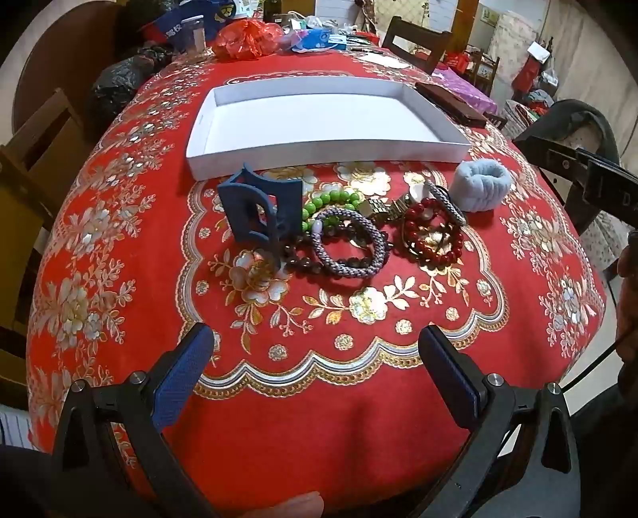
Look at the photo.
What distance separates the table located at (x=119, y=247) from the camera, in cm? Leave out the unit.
18.7

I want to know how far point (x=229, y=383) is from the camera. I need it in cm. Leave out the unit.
14.1

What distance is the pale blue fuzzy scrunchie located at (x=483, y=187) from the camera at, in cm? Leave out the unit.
19.6

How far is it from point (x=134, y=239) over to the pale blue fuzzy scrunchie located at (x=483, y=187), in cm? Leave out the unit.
34.8

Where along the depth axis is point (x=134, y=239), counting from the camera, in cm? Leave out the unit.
19.2

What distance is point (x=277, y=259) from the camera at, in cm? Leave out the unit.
18.8

